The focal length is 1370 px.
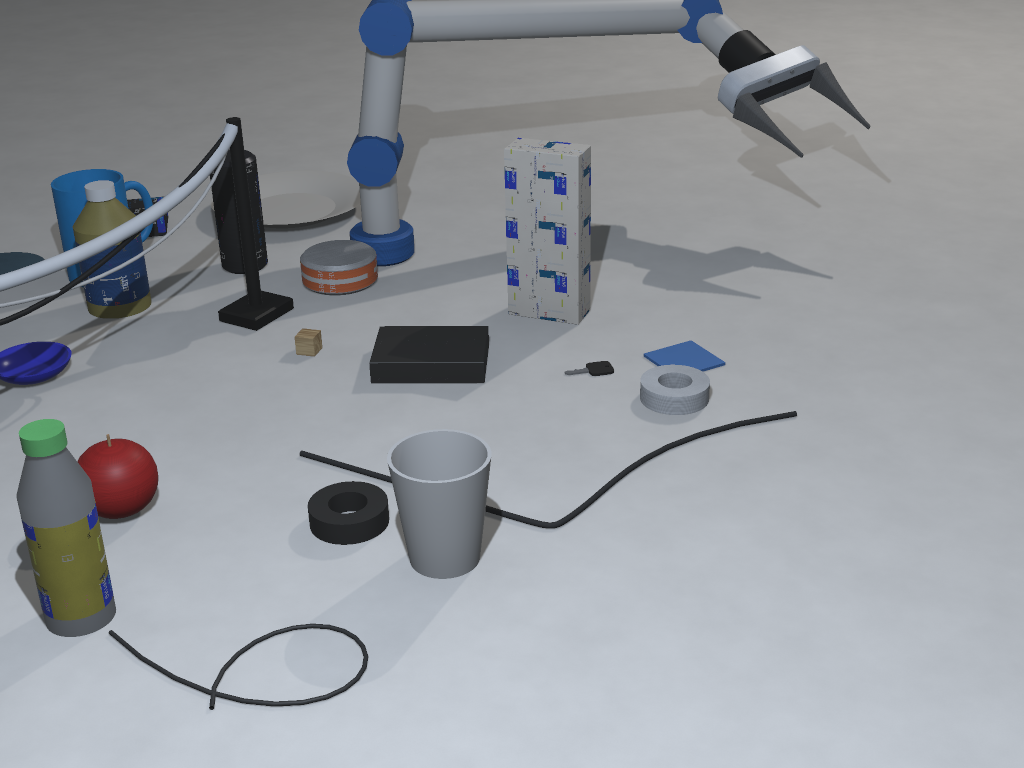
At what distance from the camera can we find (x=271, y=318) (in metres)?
1.446

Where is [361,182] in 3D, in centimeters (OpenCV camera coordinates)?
(-16.9, -22.6, 153.3)

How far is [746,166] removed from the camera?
1.857 metres

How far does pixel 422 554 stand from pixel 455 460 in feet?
0.257

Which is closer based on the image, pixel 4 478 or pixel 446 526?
pixel 446 526

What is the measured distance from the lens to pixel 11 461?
120.6 centimetres

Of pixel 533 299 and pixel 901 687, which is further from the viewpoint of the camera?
pixel 533 299

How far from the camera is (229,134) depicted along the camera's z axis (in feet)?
4.450

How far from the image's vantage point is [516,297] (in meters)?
1.440

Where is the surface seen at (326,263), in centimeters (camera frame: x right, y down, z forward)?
(-20.4, -13.2, 149.9)

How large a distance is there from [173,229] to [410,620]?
525 millimetres

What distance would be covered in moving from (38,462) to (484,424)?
43.4cm

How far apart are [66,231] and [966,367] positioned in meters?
0.967

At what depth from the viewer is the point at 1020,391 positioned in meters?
1.278

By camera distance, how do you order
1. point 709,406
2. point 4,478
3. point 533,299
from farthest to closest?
point 533,299
point 709,406
point 4,478

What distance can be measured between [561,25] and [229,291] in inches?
18.86

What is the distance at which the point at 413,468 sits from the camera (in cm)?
105.1

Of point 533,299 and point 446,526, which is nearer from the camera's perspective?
point 446,526

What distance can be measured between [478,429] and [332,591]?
0.861 ft

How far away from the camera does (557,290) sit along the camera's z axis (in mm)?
1418

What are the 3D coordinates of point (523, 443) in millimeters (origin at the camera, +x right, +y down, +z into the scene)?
(10, 53, 1214)

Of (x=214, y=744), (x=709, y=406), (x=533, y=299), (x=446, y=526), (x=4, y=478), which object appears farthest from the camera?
(x=533, y=299)

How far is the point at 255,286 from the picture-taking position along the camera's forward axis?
1442mm
